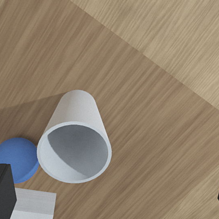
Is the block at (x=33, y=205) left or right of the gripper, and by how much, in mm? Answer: left 95 mm
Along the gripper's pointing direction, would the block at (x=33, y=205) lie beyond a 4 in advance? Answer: yes
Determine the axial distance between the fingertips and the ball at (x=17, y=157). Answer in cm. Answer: 15.6 cm
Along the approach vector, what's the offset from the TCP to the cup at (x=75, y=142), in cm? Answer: 16.3 cm
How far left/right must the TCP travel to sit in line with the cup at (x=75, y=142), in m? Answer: left 0.032 m
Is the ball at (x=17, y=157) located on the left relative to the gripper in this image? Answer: yes
